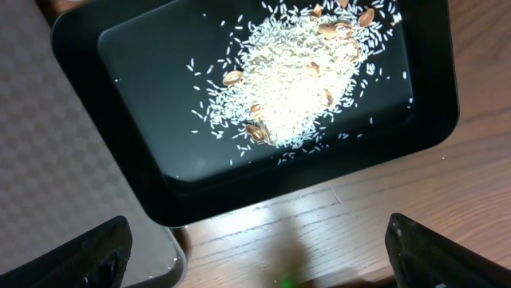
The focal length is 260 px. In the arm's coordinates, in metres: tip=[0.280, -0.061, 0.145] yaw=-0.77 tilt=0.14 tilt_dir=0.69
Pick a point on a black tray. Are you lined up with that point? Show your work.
Black tray: pixel (123, 42)
Where the gripper would land: (251, 132)
Gap right in the image ≈ -0.110 m
Gap up in the image ≈ 0.079 m
Image right, in the arm's axes = (cos(yaw), sin(yaw)) = (cos(-0.77), sin(-0.77)) = (0.718, -0.696)
Image up, in the arm's axes = (-sin(yaw), cos(yaw)) = (0.696, 0.718)
Move = gap right × image right + gap up × image up = -0.110 × (0.718, -0.696) + 0.079 × (0.696, 0.718) = (-0.024, 0.133) m
New position = tip + move = (0.280, -0.061) + (-0.024, 0.133) = (0.256, 0.072) m
Distance to move = √((-0.024)² + 0.133²) = 0.135 m
Lined up (within 0.02 m)? 0.135 ≥ 0.02, so no
